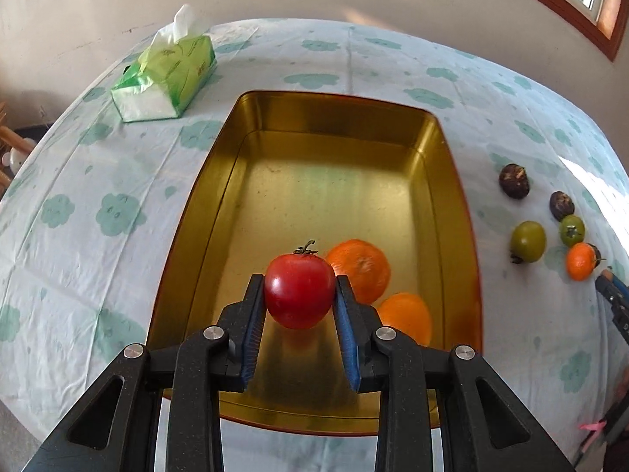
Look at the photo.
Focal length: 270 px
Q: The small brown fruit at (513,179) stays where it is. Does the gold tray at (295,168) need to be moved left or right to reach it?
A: Right.
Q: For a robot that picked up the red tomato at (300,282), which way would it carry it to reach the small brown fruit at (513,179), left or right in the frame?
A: Right.
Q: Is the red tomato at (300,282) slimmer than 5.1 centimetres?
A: Yes.
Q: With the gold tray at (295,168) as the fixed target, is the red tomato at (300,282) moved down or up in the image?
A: Up.
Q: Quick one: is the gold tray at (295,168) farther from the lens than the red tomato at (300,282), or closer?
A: Farther.
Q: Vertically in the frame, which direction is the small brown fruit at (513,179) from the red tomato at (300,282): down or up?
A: Up.
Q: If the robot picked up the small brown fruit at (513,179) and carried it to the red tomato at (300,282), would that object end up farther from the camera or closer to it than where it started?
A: Closer.
